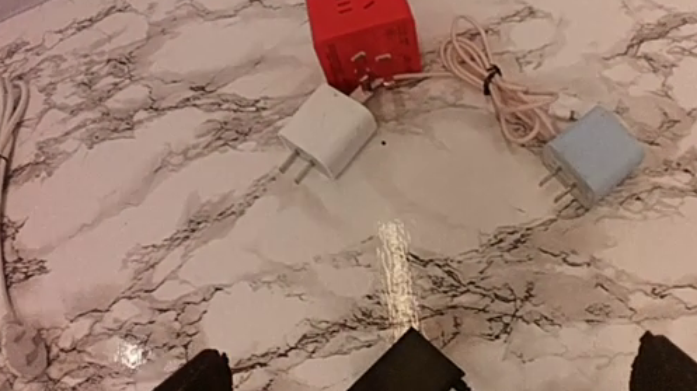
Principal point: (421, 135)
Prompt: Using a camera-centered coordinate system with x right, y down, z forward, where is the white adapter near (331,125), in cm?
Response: (-5.1, -0.6, 27.3)

